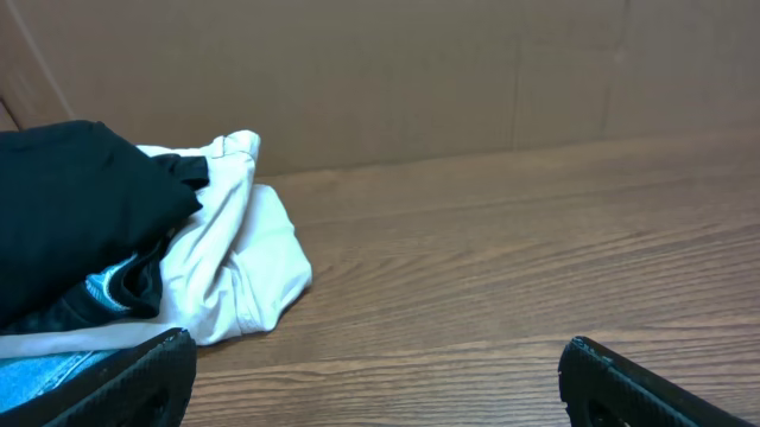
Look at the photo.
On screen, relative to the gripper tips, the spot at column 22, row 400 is lower.
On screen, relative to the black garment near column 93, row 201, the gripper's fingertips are lower.
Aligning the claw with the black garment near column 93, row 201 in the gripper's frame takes 22.4 centimetres to the left and 4.9 centimetres down.
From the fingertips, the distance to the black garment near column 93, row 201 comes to 30.5 centimetres.
